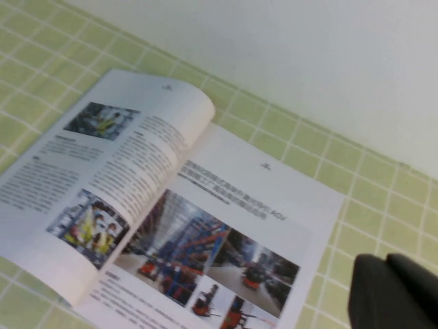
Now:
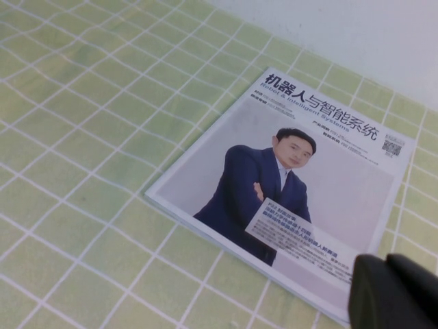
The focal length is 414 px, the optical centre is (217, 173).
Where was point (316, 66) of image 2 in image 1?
[254, 107]
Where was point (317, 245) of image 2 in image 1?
out of view
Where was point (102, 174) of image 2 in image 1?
[17, 280]
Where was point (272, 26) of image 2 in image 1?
[210, 62]
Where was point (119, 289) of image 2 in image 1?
out of view
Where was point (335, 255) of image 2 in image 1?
out of view
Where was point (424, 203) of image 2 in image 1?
[346, 268]
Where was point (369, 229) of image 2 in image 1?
[285, 308]
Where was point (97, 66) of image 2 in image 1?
[17, 143]
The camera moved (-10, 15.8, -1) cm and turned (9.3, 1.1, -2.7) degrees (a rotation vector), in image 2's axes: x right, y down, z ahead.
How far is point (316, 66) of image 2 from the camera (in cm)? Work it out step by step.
Match in image 1: (254, 107)
Lens distortion: small
Corrected for the turn = (254, 107) rotated by (-9.3, -1.1, 2.7) degrees = (247, 176)
Shift in y = 176 - 66 = 110 px
Pixels from centre = 176 - 173 = 3 px
Depth = (focal length * move down - pixels from centre * move ahead) / shift = (414 * 15.8 - 3 * (-1)) / 110 = (6541.2 - (-3)) / 110 = 6544.2 / 110 = 59.5 cm
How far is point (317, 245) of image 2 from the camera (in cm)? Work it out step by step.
Match in image 1: out of view, so can't triangulate
Depth by eye ~ 39.8 cm
